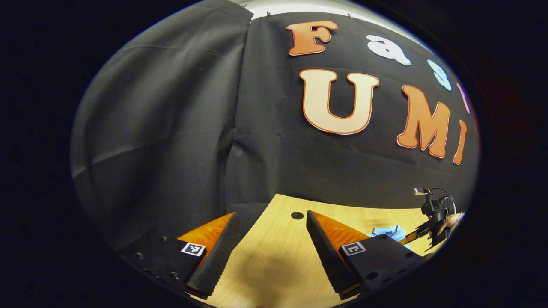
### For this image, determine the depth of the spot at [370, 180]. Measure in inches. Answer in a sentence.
From the viewpoint of this photo, the spot at [370, 180] is 20.3 inches away.

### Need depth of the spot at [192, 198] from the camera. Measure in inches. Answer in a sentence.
The distance between the lens and the spot at [192, 198] is 20.2 inches.

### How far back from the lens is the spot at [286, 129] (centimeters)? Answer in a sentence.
The estimated depth of the spot at [286, 129] from the camera is 61.0 centimeters.

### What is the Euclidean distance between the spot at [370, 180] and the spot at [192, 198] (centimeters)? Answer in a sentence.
Measured in 3D, the distance from the spot at [370, 180] to the spot at [192, 198] is 81.7 centimeters.

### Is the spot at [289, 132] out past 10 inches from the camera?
Yes

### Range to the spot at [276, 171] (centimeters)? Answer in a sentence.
The spot at [276, 171] is at a depth of 67.1 centimeters.

